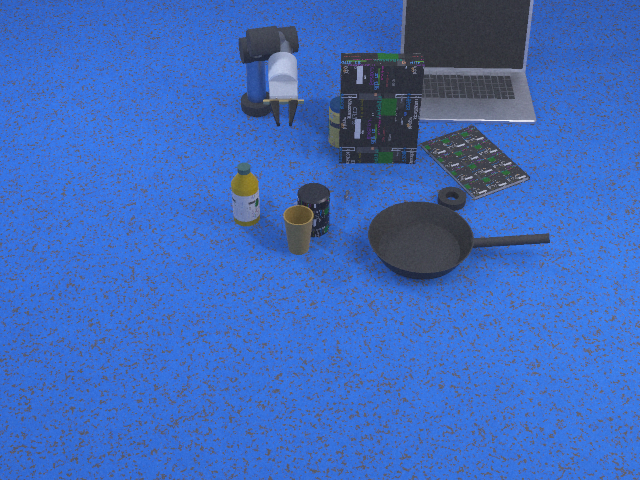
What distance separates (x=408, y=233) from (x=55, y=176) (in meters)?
0.889

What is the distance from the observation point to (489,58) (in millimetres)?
2750

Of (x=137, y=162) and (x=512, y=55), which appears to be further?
(x=512, y=55)

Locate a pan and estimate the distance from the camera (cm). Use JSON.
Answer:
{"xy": [430, 239], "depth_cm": 226.4}

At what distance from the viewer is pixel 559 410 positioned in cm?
191.2

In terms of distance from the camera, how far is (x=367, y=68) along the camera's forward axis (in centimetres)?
228.2

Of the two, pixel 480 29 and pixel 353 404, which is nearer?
pixel 353 404

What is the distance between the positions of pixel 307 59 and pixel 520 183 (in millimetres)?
772

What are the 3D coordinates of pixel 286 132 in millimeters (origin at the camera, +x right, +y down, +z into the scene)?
(-88, -283, 2570)

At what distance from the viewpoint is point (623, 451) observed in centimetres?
184.2

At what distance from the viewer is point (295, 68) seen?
7.789 feet

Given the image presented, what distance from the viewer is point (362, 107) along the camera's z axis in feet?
7.734

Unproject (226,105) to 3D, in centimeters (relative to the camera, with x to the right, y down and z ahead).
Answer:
(-25.4, -36.6, 265.8)

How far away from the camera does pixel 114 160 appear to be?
8.130ft

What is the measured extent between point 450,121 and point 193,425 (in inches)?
45.27

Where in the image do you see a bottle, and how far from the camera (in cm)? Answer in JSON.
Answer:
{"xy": [245, 196], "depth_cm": 223.6}

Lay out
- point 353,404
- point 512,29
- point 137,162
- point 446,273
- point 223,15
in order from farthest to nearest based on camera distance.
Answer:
point 223,15 → point 512,29 → point 137,162 → point 446,273 → point 353,404

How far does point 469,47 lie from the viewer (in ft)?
8.977

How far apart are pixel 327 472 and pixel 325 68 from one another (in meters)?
1.352
